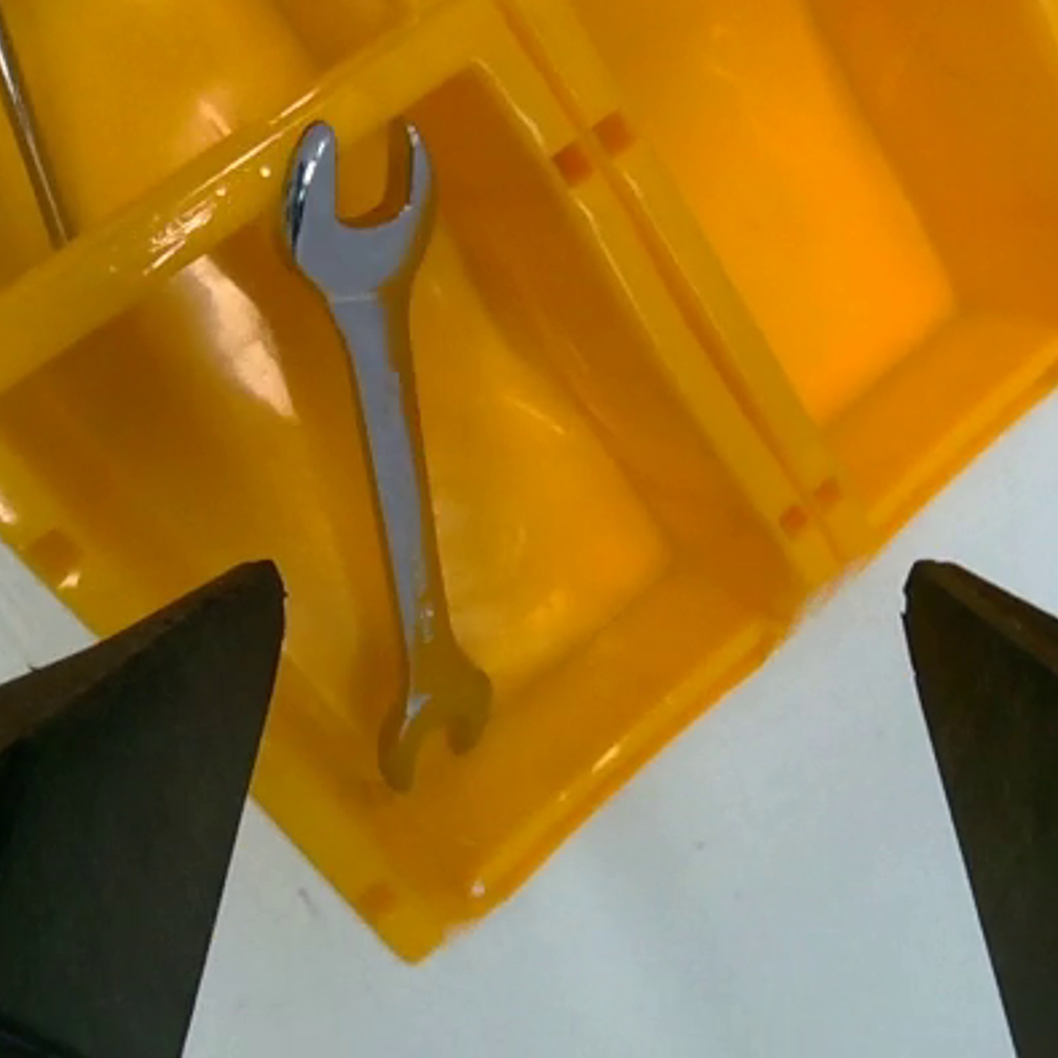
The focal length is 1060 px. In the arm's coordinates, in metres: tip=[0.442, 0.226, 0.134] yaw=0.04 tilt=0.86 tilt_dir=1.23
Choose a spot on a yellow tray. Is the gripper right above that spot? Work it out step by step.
Yellow tray: pixel (861, 95)
Going straight down, the gripper lands at: (439, 512)
Error right in the image ~ 0.131 m
Error up in the image ~ 0.106 m
Image right, in the arm's axes = (cos(yaw), sin(yaw)) = (cos(0.04), sin(0.04)) = (0.999, 0.040)
Image up, in the arm's axes = (-sin(yaw), cos(yaw)) = (-0.040, 0.999)
Move = error right * image right + error up * image up = 0.131 * (0.999, 0.040) + 0.106 * (-0.040, 0.999) = (0.127, 0.111) m
Target = tip + move = (0.442, 0.226) + (0.127, 0.111) = (0.569, 0.337) m
Distance to move = sqrt(0.127**2 + 0.111**2) = 0.169 m
Lined up (within 0.02 m)? 0.169 >= 0.02, so no
